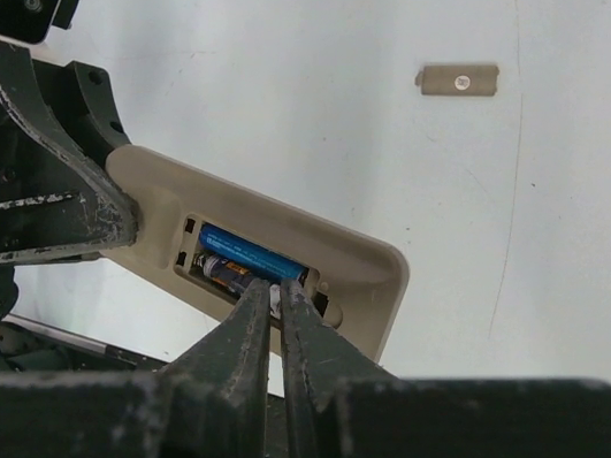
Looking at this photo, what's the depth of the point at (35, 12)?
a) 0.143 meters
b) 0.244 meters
b) 0.244 meters
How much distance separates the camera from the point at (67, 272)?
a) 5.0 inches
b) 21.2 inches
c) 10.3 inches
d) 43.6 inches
b) 21.2 inches
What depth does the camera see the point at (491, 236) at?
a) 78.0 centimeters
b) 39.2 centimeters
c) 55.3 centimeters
b) 39.2 centimeters
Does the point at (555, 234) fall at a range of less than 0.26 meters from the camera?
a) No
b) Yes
a) No
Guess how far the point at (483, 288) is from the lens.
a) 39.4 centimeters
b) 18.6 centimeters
a) 39.4 centimeters
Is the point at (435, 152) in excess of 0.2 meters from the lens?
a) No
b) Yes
b) Yes
